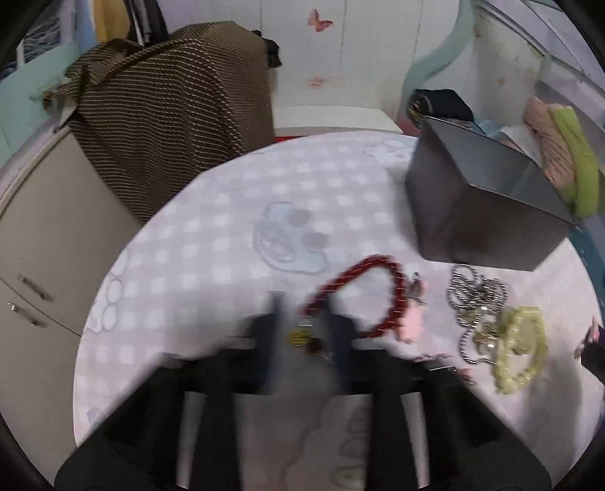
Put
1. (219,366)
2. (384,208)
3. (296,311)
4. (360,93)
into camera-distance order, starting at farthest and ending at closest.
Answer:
(360,93)
(384,208)
(296,311)
(219,366)

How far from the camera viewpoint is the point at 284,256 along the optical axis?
5.82 inches

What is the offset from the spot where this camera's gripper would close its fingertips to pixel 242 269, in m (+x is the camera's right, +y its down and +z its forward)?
(-0.038, -0.018, 0.011)

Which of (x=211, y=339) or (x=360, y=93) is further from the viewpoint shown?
(x=360, y=93)

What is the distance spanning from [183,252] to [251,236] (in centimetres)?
5.1

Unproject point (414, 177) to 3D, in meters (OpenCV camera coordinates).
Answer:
(0.092, -0.054, 0.170)

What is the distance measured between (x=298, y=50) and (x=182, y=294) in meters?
1.206

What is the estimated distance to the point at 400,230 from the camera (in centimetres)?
16.2

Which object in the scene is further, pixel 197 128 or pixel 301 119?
pixel 301 119

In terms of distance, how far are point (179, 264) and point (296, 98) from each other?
3.958 ft

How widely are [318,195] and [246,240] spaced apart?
0.068 m

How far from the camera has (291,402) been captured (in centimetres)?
9.5

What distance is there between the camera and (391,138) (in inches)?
9.82

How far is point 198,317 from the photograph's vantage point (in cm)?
12.1

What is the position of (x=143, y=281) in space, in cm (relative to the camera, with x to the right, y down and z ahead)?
(-11.1, 2.7, 13.3)

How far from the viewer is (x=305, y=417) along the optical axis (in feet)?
0.296

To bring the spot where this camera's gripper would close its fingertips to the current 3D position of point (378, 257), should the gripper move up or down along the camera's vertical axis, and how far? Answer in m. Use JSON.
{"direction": "up", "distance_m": 0.026}

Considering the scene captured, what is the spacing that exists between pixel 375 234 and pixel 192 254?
12.9 cm

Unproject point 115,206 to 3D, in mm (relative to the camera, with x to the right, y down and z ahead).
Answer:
(-630, -122, 587)

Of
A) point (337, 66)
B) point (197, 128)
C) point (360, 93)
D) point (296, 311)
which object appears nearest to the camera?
point (296, 311)

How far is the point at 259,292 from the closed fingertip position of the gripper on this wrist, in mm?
26

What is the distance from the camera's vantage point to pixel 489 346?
10.3cm

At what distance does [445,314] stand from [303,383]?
0.312 feet

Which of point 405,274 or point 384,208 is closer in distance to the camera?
point 405,274

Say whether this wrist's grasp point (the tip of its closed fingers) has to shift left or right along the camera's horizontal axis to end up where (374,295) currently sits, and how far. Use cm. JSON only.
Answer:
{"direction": "right", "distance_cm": 4.3}

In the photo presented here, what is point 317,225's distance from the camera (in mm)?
163

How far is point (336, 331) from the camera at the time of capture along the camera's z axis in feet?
0.312
